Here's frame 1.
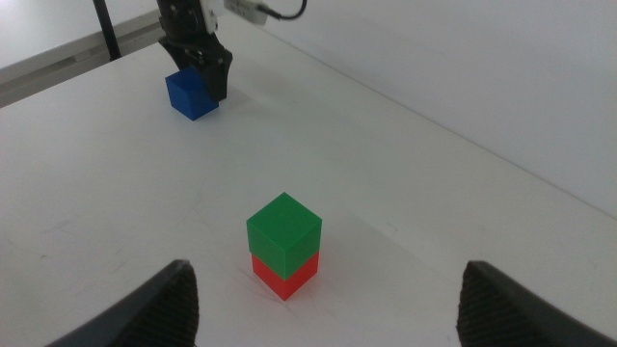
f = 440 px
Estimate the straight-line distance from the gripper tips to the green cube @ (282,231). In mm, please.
281 mm
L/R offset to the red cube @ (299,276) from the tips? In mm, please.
17 mm to the left
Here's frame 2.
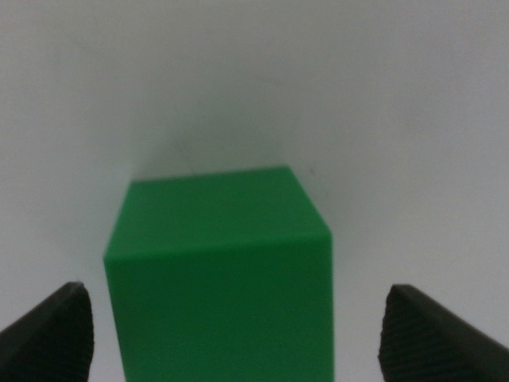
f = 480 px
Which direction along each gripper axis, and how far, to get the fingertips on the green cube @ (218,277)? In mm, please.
5 mm to the left, 18 mm up, 10 mm back
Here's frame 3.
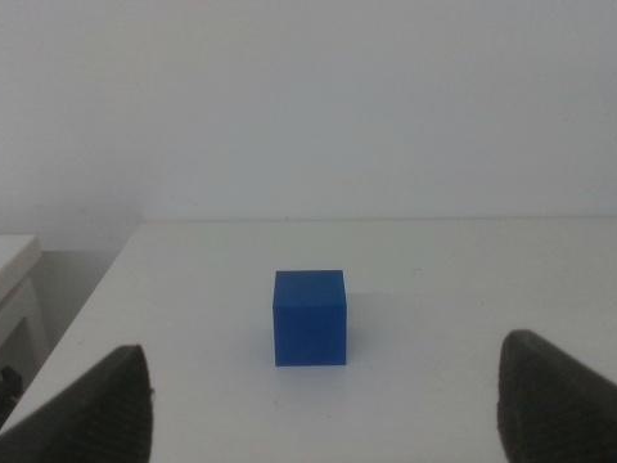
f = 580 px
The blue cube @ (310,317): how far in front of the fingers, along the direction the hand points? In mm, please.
254 mm
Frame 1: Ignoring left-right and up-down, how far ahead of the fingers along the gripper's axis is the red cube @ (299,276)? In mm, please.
288 mm
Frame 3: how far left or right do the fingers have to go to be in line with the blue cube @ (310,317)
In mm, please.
4 mm to the left
